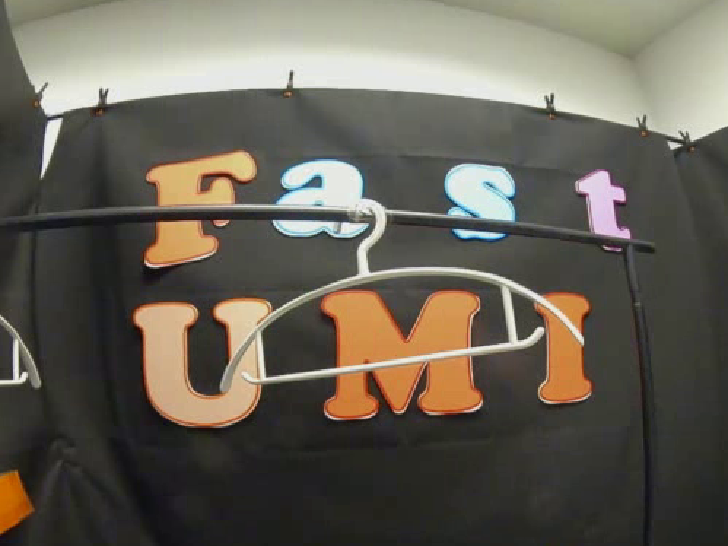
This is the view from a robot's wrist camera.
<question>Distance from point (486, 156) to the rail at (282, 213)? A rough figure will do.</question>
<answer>Around 96 cm</answer>
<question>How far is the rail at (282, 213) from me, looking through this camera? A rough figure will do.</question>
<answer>Around 51 cm</answer>
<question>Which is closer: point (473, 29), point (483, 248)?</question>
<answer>Point (483, 248)</answer>
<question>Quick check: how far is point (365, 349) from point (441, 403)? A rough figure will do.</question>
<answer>Around 24 cm</answer>
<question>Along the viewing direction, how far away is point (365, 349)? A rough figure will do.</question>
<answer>Around 108 cm</answer>
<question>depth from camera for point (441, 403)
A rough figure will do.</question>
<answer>Around 106 cm</answer>
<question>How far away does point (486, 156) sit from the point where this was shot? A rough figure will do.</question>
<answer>Around 130 cm</answer>
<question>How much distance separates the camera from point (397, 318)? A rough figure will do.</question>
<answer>Around 112 cm</answer>
